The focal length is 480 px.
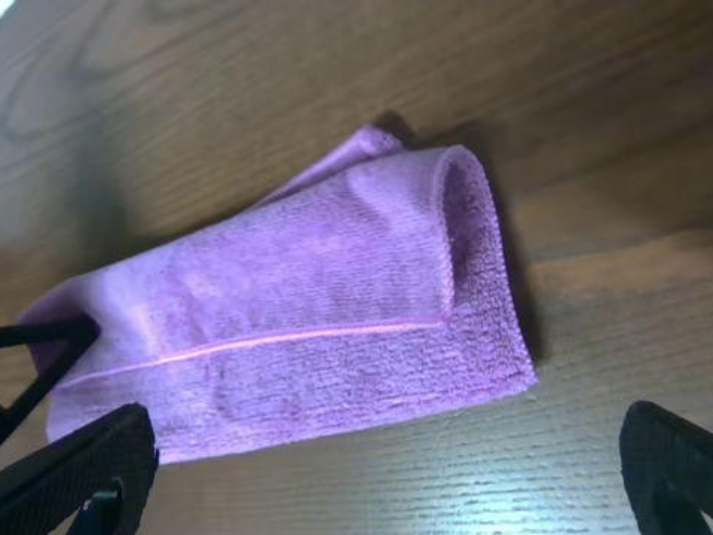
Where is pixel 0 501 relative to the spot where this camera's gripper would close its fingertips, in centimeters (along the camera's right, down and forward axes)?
(-4.9, -0.5, -3.3)

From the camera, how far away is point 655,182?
0.517ft

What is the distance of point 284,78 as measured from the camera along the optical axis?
9.84 inches

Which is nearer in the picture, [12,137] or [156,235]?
[156,235]

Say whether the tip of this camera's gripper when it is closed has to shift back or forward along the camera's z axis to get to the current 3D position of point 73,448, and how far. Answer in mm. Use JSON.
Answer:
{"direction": "back", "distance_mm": 19}

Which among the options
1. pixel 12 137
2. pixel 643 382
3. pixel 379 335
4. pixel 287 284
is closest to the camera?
pixel 643 382

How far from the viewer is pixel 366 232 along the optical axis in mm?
194

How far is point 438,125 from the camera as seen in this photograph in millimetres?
202

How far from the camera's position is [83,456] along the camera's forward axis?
77 millimetres

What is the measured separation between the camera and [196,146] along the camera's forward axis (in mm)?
284

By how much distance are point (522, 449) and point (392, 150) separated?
13.0 cm

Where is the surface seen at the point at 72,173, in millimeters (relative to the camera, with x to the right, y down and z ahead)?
(-206, -68, 357)

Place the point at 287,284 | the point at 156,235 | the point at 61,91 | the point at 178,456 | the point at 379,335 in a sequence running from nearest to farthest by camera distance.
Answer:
the point at 379,335 < the point at 287,284 < the point at 178,456 < the point at 156,235 < the point at 61,91

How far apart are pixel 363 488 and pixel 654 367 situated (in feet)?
0.429

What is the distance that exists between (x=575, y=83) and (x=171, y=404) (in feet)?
0.804

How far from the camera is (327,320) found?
0.208 m

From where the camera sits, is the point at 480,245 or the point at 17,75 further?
the point at 17,75

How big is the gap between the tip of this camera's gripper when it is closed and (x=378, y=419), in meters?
0.105

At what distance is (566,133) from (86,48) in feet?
1.126

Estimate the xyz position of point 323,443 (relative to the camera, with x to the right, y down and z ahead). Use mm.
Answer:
(-15, 83, 228)

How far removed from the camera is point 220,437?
24.4 cm

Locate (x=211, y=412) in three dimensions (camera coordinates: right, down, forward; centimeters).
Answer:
(-7.3, 7.3, 24.6)

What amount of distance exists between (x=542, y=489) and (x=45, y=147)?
1.342 feet

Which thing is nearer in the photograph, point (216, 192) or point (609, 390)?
point (609, 390)

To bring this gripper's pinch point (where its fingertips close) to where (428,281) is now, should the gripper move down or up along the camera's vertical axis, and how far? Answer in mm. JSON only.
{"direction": "up", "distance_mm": 29}

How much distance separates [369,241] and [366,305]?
0.026 metres

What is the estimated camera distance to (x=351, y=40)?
22.8 cm
